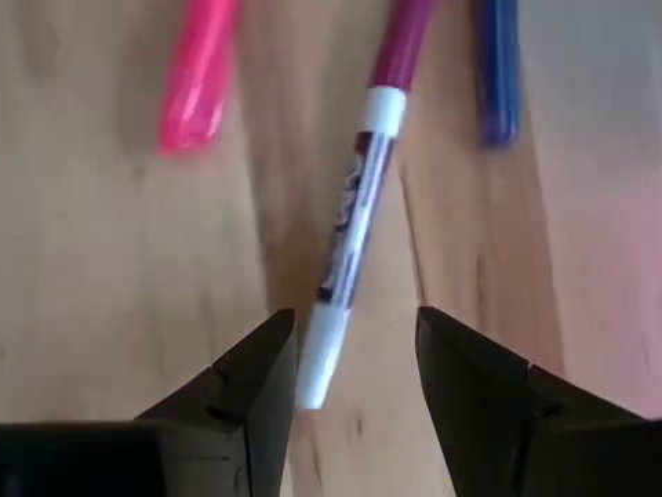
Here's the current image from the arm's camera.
(1) The pink marker at (202, 75): less than 20 cm from camera? Return a boolean.
Solution: True
(2) The purple marker at (355, 181): less than 5 cm from camera? Return a boolean.
Solution: False
(3) The surface at (661, 235): less than 10 cm from camera? Return a boolean.
Solution: False
(4) The blue marker at (499, 69): less than 7 cm from camera? Return a boolean.
Solution: False
(5) The surface at (480, 239): less than 20 cm from camera? Return a boolean.
Solution: True
(6) The surface at (480, 425): less than 15 cm from camera? Return a boolean.
Solution: True
